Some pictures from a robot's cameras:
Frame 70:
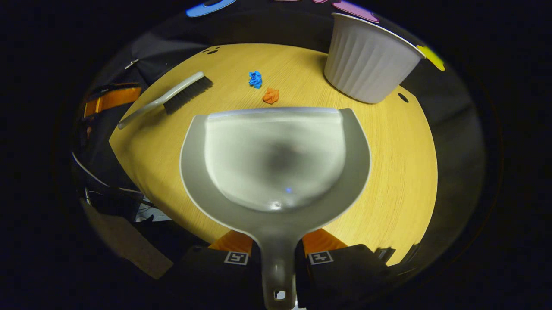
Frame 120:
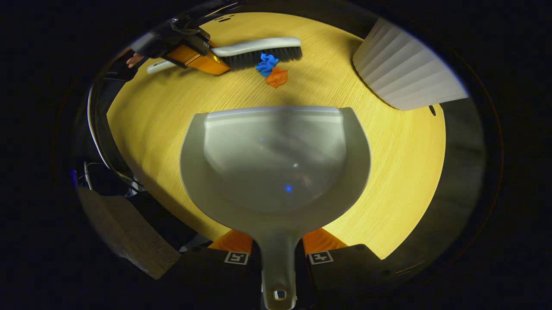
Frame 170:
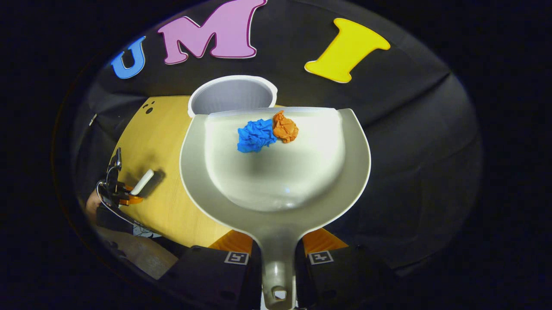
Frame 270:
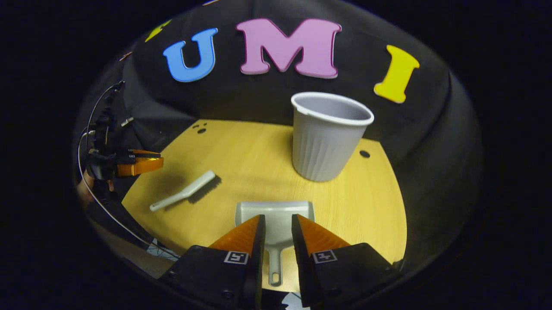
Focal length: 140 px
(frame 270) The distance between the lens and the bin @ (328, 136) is 27.2 cm.
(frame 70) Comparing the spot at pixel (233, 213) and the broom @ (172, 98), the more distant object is the broom @ (172, 98).
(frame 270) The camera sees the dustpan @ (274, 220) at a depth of 30.3 cm.
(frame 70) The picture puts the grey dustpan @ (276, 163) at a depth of 16.1 cm.
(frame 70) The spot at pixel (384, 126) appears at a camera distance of 24.3 cm.
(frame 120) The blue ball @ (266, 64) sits 17.3 cm from the camera.
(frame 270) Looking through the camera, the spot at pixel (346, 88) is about 41.7 cm away.
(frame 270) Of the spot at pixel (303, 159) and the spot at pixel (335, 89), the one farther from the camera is the spot at pixel (335, 89).
